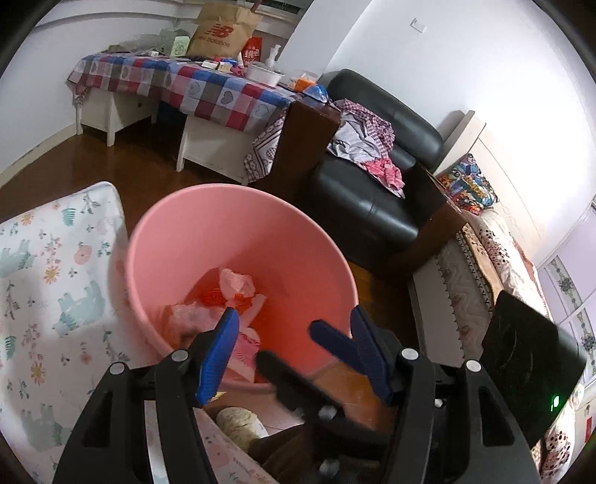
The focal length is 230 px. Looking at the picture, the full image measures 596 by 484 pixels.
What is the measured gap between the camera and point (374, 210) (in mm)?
891

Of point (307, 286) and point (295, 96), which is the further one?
point (295, 96)

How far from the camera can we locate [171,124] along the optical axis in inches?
49.11

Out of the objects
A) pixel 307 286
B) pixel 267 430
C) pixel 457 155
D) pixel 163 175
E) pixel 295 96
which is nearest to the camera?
pixel 307 286

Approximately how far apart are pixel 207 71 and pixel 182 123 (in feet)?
2.67

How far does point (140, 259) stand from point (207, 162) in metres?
0.98

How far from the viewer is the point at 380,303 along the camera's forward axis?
1039 millimetres

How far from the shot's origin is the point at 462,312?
2.498 feet

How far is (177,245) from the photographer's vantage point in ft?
0.78

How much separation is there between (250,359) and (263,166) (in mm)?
730

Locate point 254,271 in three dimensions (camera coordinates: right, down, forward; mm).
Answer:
(-63, 29, 347)

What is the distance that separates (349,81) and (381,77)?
0.28 m

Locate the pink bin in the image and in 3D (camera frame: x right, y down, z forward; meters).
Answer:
[156,231], at (-0.132, -0.020, 0.188)

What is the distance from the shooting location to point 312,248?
28.8 cm

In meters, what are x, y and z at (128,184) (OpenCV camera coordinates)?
(-0.769, -0.315, 0.811)

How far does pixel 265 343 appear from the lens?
1.093 feet

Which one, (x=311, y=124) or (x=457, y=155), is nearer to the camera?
(x=311, y=124)

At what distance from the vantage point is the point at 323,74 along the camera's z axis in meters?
1.10
